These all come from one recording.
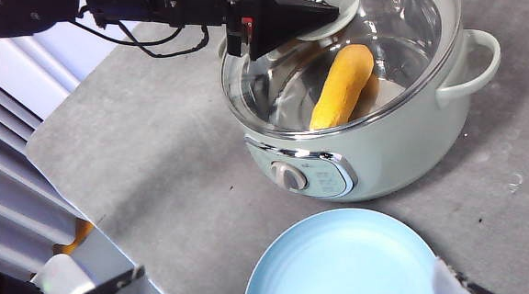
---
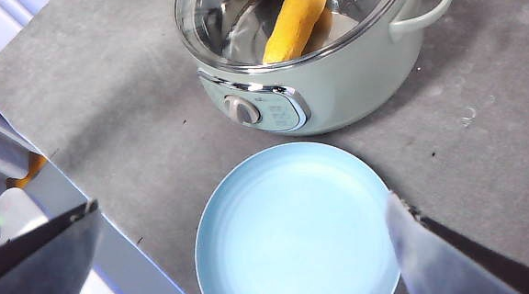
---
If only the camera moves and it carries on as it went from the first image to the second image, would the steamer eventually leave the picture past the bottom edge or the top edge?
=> The top edge
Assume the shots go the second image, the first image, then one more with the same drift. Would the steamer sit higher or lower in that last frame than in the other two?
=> Lower
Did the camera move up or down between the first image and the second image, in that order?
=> Down
